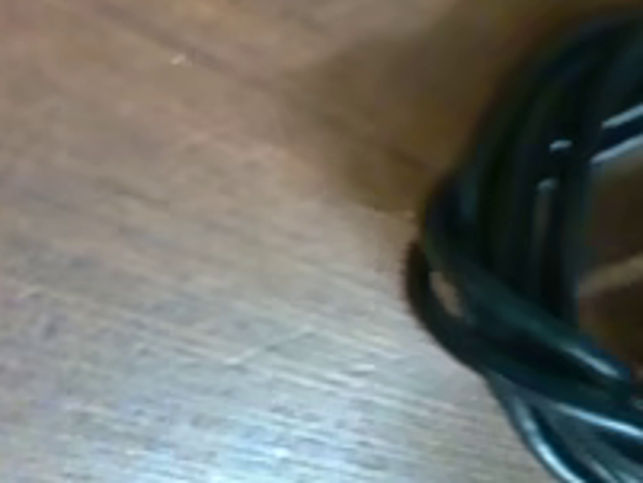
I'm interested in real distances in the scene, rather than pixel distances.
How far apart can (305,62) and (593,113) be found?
0.177ft

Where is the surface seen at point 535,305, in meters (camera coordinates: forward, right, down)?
(0.189, 0.039, 0.011)

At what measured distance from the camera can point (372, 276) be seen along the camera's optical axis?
0.211m

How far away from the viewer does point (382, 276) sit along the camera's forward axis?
21.2 centimetres

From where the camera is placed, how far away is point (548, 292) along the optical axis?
0.196 meters

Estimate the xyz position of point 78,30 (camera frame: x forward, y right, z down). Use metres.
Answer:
(0.180, -0.036, -0.032)

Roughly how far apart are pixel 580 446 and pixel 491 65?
0.252ft

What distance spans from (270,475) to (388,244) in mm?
53

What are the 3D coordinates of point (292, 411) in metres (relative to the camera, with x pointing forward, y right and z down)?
(0.214, -0.005, 0.034)

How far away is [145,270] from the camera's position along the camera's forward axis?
0.640 ft

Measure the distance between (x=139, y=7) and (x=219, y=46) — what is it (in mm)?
14

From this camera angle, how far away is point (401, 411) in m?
0.223

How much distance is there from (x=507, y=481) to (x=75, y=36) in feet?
0.436

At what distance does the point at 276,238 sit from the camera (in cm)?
20.2

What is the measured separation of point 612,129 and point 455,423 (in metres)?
0.074

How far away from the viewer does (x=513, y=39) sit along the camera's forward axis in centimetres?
20.7

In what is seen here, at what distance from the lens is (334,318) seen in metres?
0.211

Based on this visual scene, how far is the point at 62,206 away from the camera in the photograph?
0.187m
